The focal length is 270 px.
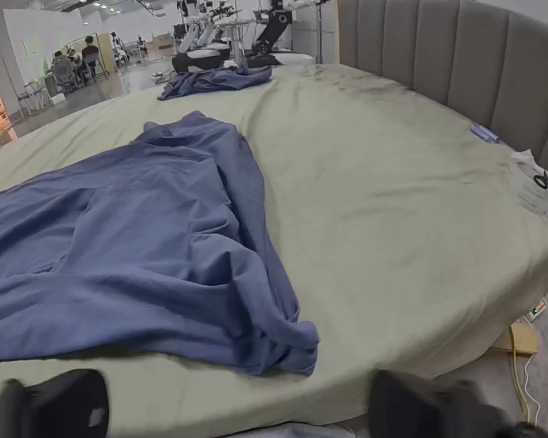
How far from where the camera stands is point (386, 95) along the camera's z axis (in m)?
0.677

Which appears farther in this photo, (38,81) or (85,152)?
(38,81)

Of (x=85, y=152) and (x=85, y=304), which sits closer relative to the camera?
(x=85, y=304)

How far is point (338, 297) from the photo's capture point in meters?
0.202

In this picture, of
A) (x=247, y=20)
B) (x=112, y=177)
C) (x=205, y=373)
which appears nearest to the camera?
(x=205, y=373)

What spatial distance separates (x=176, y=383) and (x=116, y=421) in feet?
0.169

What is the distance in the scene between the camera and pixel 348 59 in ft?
3.433

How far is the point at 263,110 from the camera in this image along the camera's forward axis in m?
0.546

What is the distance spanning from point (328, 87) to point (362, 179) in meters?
0.512

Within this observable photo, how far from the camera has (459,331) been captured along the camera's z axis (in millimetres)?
185

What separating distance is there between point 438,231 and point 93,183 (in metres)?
0.454

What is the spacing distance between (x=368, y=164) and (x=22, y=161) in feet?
2.706

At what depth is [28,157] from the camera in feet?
1.678

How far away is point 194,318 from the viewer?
0.173 metres

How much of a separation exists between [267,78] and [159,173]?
0.653m

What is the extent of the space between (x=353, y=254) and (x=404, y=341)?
0.090m

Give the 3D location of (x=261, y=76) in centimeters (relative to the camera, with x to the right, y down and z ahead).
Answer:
(-2.7, -45.1, 77.4)

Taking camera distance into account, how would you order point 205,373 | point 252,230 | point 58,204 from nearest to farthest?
point 205,373
point 252,230
point 58,204

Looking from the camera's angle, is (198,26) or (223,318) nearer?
(223,318)

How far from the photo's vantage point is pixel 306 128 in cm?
46.7

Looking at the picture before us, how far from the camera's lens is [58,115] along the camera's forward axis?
3381 millimetres

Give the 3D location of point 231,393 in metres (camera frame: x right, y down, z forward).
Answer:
(-0.024, 0.110, 0.144)

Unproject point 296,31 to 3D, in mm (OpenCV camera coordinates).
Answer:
(433, -2866, 3479)
